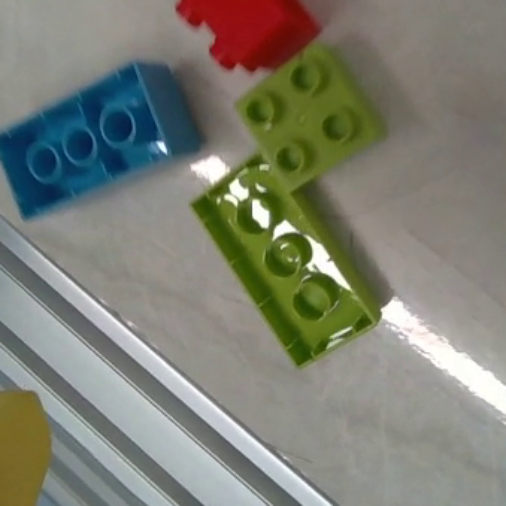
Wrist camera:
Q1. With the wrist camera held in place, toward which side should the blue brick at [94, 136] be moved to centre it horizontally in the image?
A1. right

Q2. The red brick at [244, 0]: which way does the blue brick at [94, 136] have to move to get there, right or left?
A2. right

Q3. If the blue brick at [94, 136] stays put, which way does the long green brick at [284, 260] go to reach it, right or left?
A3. left

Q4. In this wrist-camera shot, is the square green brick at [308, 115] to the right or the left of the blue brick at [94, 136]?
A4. right

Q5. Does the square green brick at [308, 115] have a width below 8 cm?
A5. yes

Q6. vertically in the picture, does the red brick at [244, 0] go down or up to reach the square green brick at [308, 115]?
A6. down

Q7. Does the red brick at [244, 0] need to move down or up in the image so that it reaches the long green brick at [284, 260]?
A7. down

